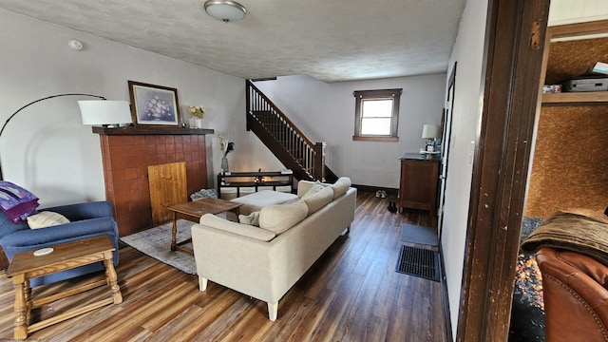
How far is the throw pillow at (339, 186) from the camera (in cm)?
307.5
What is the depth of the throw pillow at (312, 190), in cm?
303.3
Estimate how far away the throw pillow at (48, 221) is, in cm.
226.8
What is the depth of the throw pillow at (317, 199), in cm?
254.5
